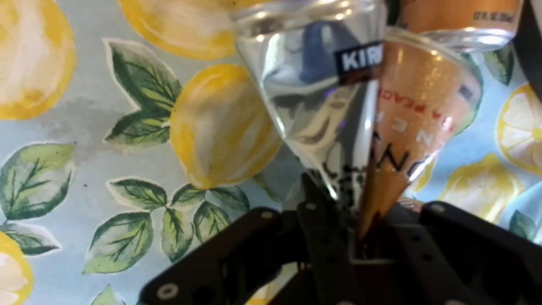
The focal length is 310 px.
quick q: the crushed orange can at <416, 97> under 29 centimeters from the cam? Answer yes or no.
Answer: yes
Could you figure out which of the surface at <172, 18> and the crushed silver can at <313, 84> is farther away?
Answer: It would be the surface at <172, 18>.
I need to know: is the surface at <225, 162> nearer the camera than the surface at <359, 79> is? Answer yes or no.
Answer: no
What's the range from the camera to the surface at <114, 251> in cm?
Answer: Somewhere near 20.2 centimeters.
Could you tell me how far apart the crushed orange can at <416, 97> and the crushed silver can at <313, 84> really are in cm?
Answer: My estimate is 3.9 centimeters.
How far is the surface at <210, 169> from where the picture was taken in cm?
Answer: Maybe 20.1 centimeters.
